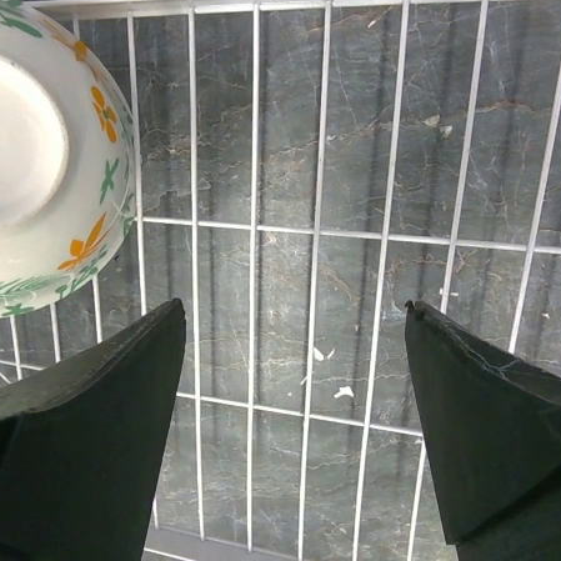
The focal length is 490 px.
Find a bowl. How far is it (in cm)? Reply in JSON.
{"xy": [18, 205], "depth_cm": 14.7}
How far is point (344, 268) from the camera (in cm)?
24.2
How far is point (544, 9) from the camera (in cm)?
19.2
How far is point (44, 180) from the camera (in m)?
0.149
